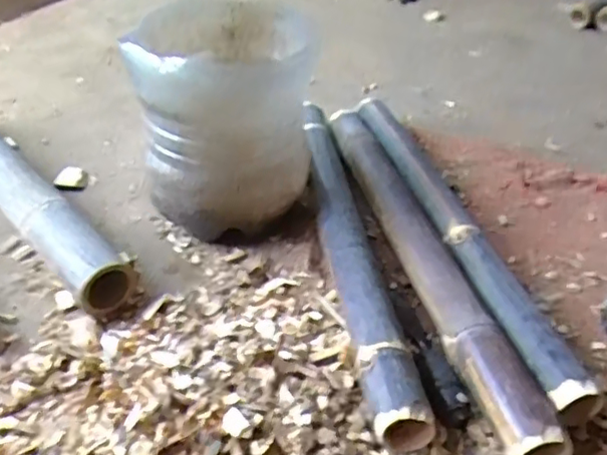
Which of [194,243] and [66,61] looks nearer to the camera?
[194,243]

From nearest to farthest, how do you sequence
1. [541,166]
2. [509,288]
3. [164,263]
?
[509,288] → [164,263] → [541,166]

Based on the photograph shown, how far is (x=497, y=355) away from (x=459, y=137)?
501 mm

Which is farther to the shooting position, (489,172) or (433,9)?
(433,9)

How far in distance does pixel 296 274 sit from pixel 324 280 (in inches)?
1.56

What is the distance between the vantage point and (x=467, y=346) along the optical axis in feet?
2.216

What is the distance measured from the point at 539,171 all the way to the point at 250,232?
465 mm

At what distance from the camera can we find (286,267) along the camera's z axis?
2.765 feet

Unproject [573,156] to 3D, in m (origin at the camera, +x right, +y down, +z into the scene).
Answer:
(0.427, -0.113, 1.017)

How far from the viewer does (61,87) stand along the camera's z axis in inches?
56.34

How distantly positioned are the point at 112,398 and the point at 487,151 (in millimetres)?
692

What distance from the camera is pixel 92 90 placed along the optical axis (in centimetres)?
141.2

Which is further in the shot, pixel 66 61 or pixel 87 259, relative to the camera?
pixel 66 61

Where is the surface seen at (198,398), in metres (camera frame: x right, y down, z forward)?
(-0.106, 0.171, 0.632)

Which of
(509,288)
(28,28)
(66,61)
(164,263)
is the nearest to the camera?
(509,288)

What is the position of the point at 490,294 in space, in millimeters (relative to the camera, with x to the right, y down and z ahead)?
(210, 75, 724)

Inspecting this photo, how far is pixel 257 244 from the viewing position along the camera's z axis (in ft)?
2.893

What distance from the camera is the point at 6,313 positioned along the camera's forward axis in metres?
0.769

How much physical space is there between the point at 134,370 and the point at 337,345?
0.228 meters

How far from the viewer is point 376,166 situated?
3.046ft

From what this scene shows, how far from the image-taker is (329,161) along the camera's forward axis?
949 mm

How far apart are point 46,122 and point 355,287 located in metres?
0.703

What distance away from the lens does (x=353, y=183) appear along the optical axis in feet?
3.162
